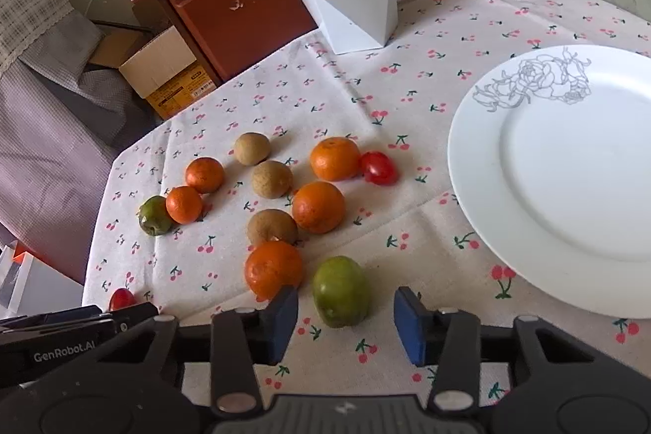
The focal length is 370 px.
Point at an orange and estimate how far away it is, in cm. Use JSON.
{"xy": [317, 206], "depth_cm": 20.8}
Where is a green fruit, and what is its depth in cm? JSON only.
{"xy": [342, 291], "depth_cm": 17.0}
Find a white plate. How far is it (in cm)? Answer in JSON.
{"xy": [595, 168], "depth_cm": 17.4}
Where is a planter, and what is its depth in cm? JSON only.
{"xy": [355, 11], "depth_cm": 30.9}
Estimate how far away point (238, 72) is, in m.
0.418
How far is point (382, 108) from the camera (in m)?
0.276
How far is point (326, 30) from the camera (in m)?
0.344
